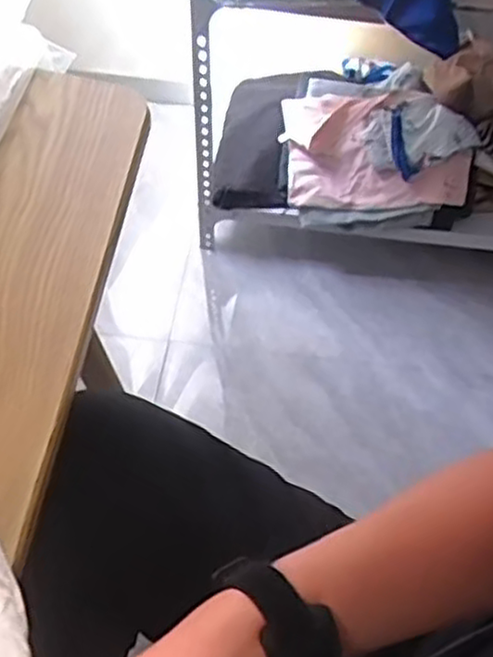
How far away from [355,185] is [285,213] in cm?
14.0

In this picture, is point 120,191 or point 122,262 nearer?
point 120,191

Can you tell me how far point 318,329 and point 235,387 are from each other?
20.8 cm

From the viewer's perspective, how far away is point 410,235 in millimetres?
1367

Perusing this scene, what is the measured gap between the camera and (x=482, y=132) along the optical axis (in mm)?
1289

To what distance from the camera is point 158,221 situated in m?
1.490

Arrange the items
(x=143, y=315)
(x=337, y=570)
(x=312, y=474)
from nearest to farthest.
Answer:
(x=337, y=570) → (x=312, y=474) → (x=143, y=315)

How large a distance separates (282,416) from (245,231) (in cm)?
37.5

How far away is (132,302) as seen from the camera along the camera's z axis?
1470mm

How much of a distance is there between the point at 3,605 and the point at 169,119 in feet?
4.441

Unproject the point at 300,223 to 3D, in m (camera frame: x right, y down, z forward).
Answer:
(0.104, -0.199, 1.377)

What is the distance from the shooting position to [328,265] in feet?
4.792

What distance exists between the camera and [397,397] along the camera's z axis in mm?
1306

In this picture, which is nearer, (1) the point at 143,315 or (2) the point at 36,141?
(2) the point at 36,141

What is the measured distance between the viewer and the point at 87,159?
59.6 cm

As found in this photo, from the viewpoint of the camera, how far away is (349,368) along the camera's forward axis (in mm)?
1341

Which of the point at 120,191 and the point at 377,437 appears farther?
the point at 377,437

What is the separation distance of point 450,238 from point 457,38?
48.0 centimetres

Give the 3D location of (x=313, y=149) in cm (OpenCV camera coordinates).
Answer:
(12.5, -33.2, 134.3)

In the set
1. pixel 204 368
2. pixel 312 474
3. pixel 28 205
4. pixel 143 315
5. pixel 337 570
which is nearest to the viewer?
pixel 337 570

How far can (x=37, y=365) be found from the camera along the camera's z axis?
490 mm

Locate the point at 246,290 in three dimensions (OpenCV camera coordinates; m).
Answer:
(0.002, -0.077, 1.473)

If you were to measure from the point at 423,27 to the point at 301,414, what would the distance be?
2.186 ft
